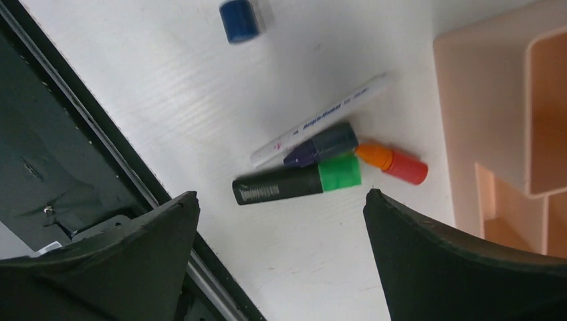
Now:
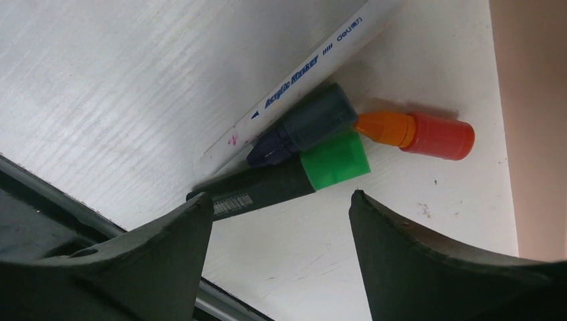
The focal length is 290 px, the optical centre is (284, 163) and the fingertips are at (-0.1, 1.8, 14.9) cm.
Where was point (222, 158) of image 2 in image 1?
[267, 157]
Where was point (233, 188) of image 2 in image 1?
[267, 180]
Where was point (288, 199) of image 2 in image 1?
[304, 195]
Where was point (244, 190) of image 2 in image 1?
[276, 182]
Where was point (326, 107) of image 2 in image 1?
[341, 134]
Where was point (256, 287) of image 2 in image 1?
[257, 276]
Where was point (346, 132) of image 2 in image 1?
[349, 154]
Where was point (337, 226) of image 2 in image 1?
[332, 227]
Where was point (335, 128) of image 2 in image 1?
[343, 150]
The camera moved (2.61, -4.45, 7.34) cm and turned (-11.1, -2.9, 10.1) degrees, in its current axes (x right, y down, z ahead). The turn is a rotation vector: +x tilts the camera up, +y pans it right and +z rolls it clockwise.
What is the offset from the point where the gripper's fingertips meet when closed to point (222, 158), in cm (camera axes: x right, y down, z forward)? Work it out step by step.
Same point in image 1: (267, 157)
Lens distortion: small
With the camera's turn undone = (267, 157) rotated by (11.1, 2.9, -10.1) degrees = (276, 102)
Shift in y = 102 - 158 = -56 px
Pixels from centre = 102 - 163 = -61 px
Depth = (focal length · move down - pixels from centre · move ahead) / shift = (290 · (-4.45) - (-61) · 7.34) / (-56) = (-1290.5 - (-447.74)) / (-56) = -842.76 / (-56) = 15.0 cm
Right of the camera = (x - centre x) · depth / focal length = (222 - 284) · 15.0 / 290 = -3.2 cm
Down from the camera = (y - centre y) · depth / focal length = (158 - 163) · 15.0 / 290 = -0.3 cm
Offset = (right, down, depth) - fingertips = (-3.2, -0.3, 15.0) - (-0.1, 1.8, 14.9) = (-3.1, -2.1, 0.1) cm
Would closing now pinch that exact spot? no
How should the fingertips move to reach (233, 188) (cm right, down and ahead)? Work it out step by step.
Same point in image 1: (267, 180)
Lens distortion: small
With the camera's turn undone = (267, 180) rotated by (11.1, 2.9, -10.1) degrees = (280, 125)
Shift in y = 125 - 188 = -63 px
Pixels from centre = 125 - 163 = -38 px
Depth = (focal length · move down - pixels from centre · move ahead) / shift = (290 · (-4.45) - (-38) · 7.34) / (-63) = (-1290.5 - (-278.92)) / (-63) = -1011.58 / (-63) = 16.1 cm
Right of the camera = (x - centre x) · depth / focal length = (233 - 284) · 16.1 / 290 = -2.8 cm
Down from the camera = (y - centre y) · depth / focal length = (188 - 163) · 16.1 / 290 = 1.4 cm
Offset = (right, down, depth) - fingertips = (-2.8, 1.4, 16.1) - (-0.1, 1.8, 14.9) = (-2.7, -0.4, 1.2) cm
Would closing now pinch that exact spot? maybe
